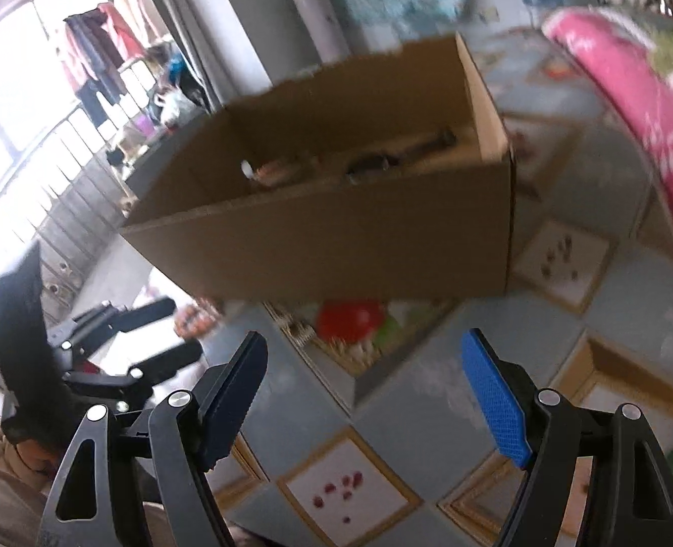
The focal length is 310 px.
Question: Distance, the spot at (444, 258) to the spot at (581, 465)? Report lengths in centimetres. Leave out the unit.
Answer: 14.3

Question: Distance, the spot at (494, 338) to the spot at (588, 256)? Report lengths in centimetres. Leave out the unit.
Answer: 9.0

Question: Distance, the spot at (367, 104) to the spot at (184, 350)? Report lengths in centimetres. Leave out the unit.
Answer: 29.3

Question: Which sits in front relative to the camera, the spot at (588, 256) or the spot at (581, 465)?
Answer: spot at (581, 465)

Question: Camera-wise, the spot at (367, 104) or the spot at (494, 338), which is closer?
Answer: spot at (494, 338)

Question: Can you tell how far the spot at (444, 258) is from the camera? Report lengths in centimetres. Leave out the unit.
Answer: 15.8

